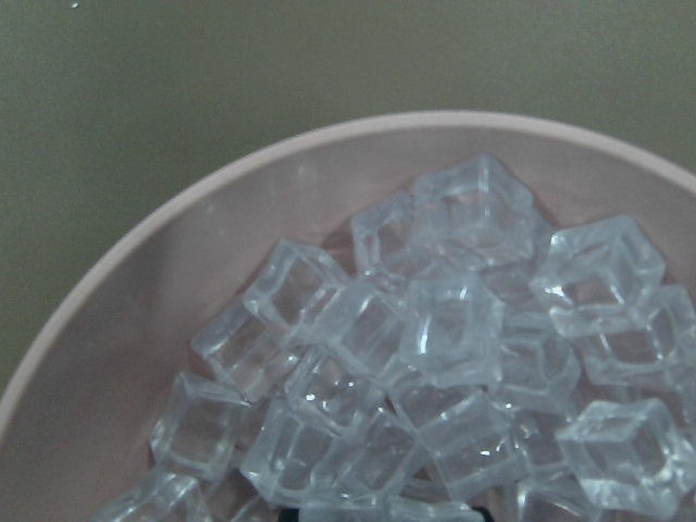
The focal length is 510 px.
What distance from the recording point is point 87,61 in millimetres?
213

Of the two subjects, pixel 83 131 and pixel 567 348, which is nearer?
pixel 567 348

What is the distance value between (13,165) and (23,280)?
48 millimetres

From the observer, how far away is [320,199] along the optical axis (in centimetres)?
15.2

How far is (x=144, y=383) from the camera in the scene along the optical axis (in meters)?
0.15

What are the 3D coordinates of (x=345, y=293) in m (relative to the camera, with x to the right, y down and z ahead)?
(-0.001, 0.009, 0.160)

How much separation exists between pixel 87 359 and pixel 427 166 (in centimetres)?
10.7

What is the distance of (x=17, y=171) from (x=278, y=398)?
0.487 ft

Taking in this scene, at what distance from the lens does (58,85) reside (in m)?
0.21

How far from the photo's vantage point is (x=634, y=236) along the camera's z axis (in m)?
0.15

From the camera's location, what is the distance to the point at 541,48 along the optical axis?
0.695 feet

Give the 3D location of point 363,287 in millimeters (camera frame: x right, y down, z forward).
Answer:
(5, 7, 159)

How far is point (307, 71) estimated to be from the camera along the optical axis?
21.2cm

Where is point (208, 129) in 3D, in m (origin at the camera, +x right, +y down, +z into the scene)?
(-0.058, -0.056, 0.209)

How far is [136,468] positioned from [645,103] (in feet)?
0.77

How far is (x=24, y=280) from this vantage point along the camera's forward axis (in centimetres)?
20.3

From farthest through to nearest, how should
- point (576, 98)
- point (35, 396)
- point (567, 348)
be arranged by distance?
1. point (576, 98)
2. point (567, 348)
3. point (35, 396)

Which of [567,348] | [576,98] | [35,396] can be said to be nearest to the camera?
[35,396]

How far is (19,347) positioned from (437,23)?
0.22 meters

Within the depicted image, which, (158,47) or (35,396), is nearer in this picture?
(35,396)

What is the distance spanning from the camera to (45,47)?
214mm

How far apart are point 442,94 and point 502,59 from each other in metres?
0.03
